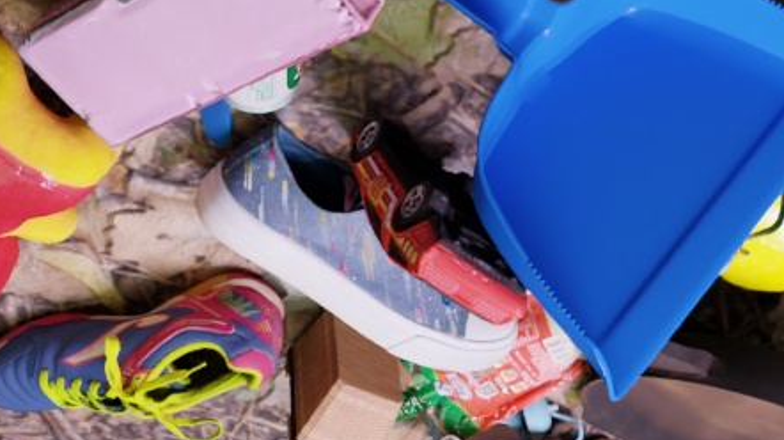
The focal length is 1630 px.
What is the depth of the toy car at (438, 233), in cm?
94.9
